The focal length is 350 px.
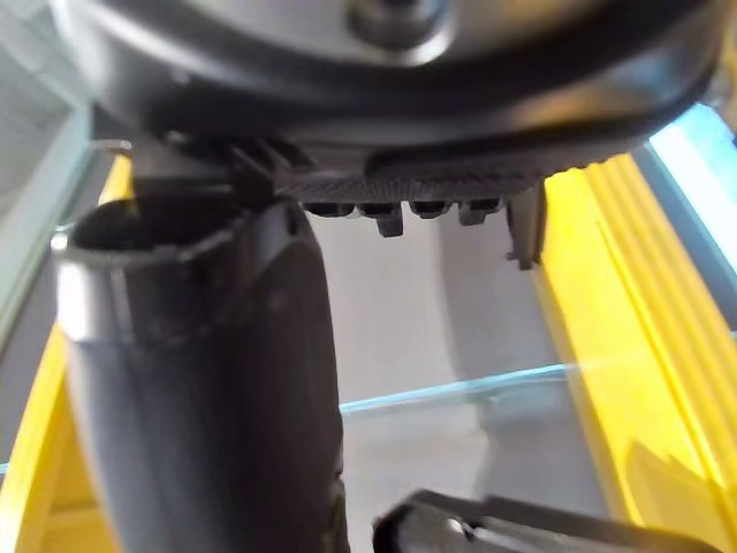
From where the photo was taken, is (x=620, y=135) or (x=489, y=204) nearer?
(x=620, y=135)

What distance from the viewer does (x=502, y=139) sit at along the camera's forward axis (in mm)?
64

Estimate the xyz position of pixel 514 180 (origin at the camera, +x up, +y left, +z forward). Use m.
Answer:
(0.023, -0.030, 0.077)

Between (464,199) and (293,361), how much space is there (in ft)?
0.19

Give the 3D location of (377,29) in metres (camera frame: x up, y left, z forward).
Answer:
(0.038, 0.000, 0.051)

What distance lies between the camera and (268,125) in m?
0.06

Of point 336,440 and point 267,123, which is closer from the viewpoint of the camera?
point 267,123

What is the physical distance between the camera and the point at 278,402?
0.06m

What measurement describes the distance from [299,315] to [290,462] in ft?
0.09

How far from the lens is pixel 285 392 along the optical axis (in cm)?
6.2

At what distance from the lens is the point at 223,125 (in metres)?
0.06

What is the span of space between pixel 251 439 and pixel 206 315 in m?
0.02

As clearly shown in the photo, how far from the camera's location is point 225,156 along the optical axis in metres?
0.06

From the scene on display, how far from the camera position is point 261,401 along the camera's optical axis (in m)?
0.06

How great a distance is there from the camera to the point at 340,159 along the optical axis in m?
0.07

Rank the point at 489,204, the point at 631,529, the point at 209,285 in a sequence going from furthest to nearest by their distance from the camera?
the point at 631,529 → the point at 489,204 → the point at 209,285

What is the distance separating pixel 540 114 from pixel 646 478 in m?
0.33

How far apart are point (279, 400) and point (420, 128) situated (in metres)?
0.05

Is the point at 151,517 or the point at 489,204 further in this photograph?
the point at 489,204

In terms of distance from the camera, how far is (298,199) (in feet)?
0.27

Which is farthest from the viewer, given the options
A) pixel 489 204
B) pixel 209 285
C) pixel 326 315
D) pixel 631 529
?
pixel 631 529

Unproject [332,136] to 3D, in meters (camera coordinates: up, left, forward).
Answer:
(0.027, 0.008, 0.063)

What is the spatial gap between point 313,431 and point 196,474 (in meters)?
0.02
